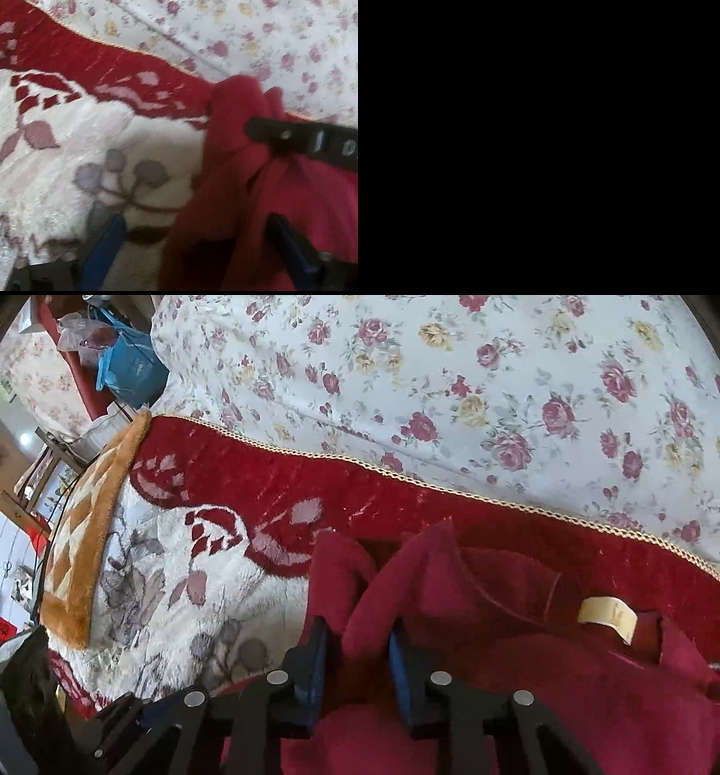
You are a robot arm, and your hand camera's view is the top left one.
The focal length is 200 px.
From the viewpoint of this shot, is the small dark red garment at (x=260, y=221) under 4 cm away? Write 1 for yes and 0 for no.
0

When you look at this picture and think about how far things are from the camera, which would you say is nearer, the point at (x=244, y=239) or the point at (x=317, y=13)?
the point at (x=244, y=239)

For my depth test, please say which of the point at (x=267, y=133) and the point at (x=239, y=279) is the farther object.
the point at (x=267, y=133)

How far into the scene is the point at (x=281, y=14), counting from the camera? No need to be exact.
23 cm

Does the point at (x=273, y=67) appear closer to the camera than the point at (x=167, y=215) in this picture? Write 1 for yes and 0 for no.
0

